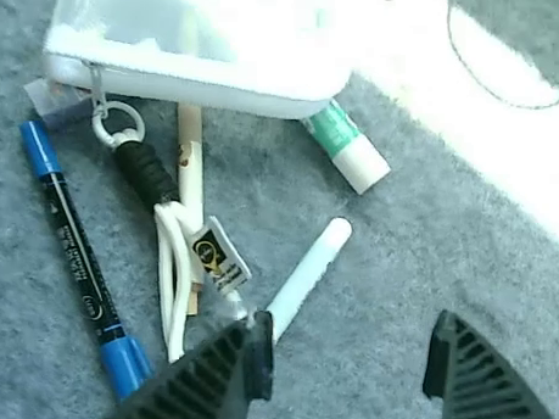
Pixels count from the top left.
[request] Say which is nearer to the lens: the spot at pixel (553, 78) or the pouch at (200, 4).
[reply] the pouch at (200, 4)
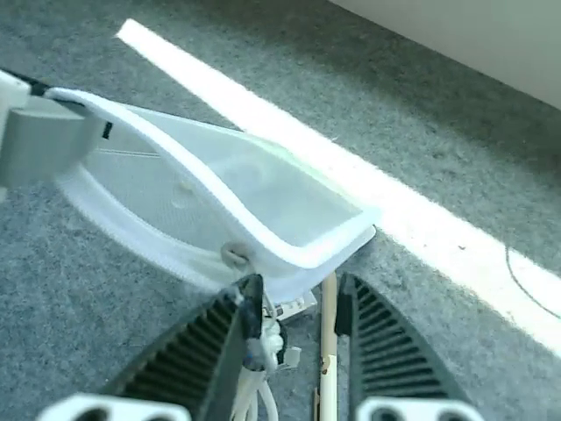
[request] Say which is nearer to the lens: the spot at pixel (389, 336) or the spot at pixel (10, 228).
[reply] the spot at pixel (389, 336)
